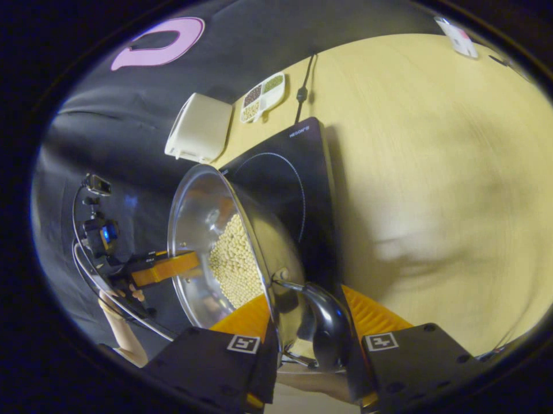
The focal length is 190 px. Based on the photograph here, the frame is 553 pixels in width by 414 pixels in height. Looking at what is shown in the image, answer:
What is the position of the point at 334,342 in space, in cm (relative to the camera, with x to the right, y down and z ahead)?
(2.6, 8.0, 6.8)

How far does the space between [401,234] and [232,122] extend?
55.6 cm

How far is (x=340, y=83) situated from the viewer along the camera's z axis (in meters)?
0.262

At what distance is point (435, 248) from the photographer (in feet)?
0.483

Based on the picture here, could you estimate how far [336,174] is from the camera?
0.847ft

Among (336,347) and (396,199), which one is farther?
(396,199)

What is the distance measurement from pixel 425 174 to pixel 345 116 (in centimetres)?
16.6

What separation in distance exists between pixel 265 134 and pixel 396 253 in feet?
1.201

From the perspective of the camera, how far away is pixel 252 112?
41.7cm

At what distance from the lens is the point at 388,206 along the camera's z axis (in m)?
0.198

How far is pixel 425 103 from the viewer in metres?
0.155

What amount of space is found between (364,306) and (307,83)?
0.445 metres

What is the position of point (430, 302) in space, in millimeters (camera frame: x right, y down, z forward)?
(180, 134, 137)

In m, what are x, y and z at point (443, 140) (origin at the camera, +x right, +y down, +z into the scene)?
(0.200, -0.099, 0.143)

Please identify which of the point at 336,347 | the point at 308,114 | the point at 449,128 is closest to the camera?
the point at 336,347

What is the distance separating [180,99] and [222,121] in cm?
20.2

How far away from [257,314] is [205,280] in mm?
250

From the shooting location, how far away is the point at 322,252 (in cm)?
21.3

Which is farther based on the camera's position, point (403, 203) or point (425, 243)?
point (403, 203)

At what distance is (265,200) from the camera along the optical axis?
288mm

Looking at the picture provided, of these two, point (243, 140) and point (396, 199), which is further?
point (243, 140)

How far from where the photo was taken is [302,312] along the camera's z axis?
0.122 m

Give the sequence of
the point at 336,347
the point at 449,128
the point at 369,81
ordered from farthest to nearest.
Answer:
the point at 369,81 > the point at 449,128 > the point at 336,347
